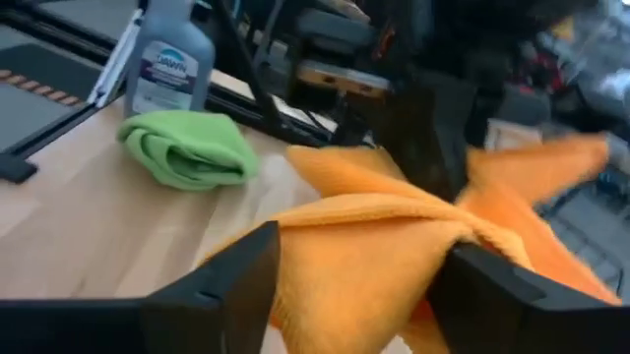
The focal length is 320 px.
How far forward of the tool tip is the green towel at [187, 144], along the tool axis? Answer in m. 0.233m
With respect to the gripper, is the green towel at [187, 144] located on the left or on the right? left
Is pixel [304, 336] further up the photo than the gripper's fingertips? no
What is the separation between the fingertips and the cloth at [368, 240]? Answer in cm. 1.2cm
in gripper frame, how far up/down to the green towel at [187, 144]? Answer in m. down 0.029m
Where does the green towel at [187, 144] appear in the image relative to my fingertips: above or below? above
